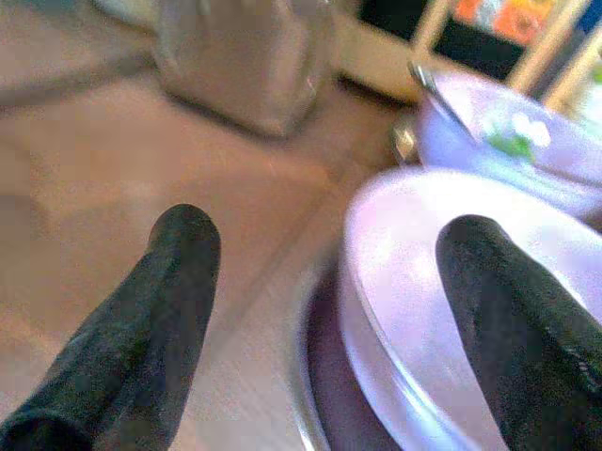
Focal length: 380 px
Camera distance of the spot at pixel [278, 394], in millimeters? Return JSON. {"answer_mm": 149}
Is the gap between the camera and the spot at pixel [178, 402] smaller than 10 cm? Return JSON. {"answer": true}
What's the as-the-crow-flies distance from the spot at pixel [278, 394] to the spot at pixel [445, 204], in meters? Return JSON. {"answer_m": 0.109}
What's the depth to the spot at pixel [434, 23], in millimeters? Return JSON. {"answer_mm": 299}
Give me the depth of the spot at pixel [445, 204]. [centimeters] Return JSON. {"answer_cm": 17.3}
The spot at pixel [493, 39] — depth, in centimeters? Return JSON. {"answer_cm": 29.1}
